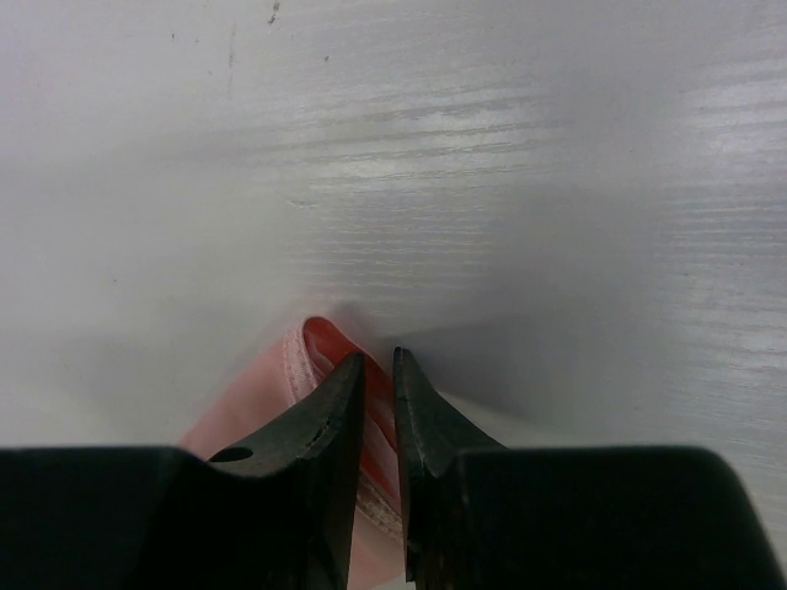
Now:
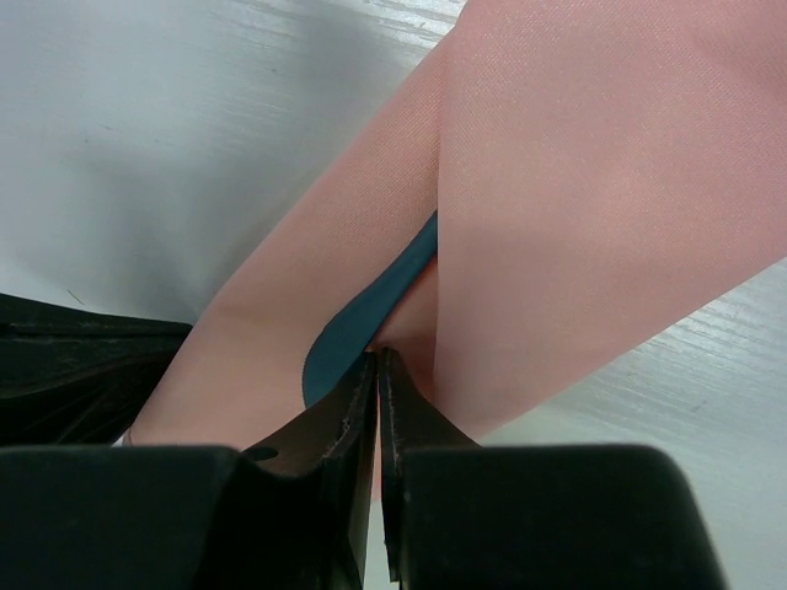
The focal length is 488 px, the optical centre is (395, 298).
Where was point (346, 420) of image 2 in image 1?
on the gripper
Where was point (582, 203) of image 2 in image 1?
hidden
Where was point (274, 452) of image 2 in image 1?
on the gripper
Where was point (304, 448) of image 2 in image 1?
on the gripper
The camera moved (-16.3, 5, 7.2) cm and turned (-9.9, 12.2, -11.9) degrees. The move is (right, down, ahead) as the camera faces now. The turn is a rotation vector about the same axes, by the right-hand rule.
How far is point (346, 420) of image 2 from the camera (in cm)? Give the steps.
In image 1: it moves with the camera, so can't triangulate
Estimated depth ≈ 9.1 cm
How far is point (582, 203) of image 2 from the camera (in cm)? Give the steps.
In image 1: hidden, so can't triangulate
Estimated depth ≈ 12.2 cm
